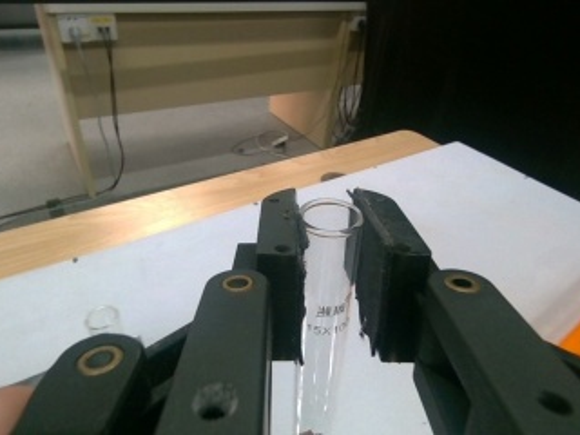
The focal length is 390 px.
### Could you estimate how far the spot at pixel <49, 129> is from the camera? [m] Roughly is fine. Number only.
2.07

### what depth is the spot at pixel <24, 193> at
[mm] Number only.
1601

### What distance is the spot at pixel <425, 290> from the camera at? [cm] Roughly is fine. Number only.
8

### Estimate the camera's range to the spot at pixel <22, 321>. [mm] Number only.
308

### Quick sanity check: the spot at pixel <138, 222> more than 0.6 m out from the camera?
Nope

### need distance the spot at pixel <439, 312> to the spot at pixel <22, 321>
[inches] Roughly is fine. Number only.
14

